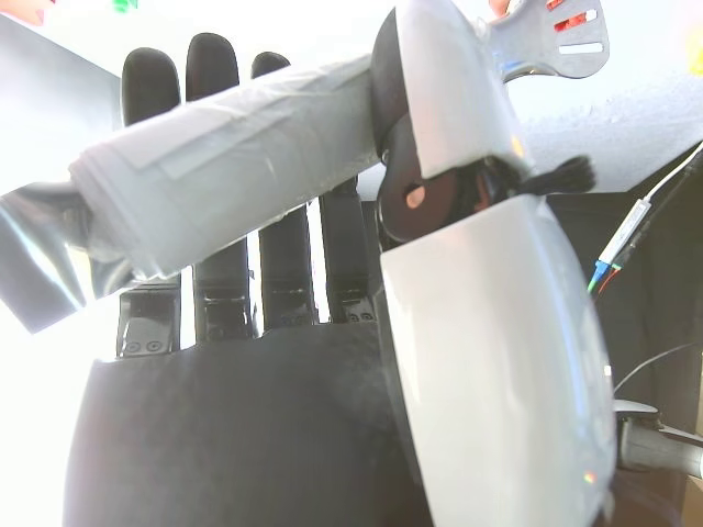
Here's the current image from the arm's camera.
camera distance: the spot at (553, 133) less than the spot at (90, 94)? no
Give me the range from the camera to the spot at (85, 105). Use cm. The spot at (85, 105) sits about 34.1 centimeters away.
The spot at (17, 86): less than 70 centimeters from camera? yes
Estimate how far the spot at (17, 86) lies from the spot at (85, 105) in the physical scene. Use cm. My estimate is 5.7 centimeters.
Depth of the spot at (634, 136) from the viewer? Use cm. The depth is 40.2 centimeters.
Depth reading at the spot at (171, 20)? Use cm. Close to 25.7 centimeters.
